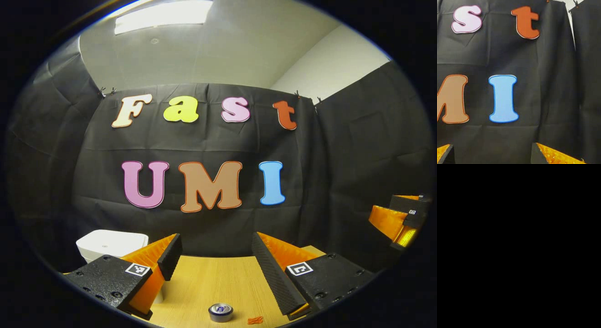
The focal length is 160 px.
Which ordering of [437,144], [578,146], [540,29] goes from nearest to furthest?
[437,144]
[578,146]
[540,29]

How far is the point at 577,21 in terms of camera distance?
3.726ft

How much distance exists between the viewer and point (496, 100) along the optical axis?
869 mm

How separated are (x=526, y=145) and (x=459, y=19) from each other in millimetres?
965

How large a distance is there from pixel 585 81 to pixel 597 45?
0.898ft

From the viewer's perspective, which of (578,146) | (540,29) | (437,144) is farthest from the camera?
(540,29)

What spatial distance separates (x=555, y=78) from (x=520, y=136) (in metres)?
0.426

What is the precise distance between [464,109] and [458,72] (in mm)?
233

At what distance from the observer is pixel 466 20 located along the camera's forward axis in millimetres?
952

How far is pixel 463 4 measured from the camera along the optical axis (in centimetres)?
98.9

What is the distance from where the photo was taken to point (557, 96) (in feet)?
3.079

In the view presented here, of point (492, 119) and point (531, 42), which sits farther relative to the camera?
point (531, 42)

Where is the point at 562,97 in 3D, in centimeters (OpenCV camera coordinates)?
(26.0, 9.7, 94.2)

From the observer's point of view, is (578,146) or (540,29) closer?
(578,146)

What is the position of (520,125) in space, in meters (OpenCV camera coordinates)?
(0.013, 0.263, 0.857)

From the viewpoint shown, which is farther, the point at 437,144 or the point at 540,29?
the point at 540,29

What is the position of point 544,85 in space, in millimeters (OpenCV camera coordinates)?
(145, 22, 929)

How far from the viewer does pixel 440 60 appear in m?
0.850

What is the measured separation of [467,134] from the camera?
80.1cm

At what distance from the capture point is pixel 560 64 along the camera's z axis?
3.262ft

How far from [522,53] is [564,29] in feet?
1.293

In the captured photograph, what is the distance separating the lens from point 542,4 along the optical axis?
1.129m

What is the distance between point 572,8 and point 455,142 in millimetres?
1390
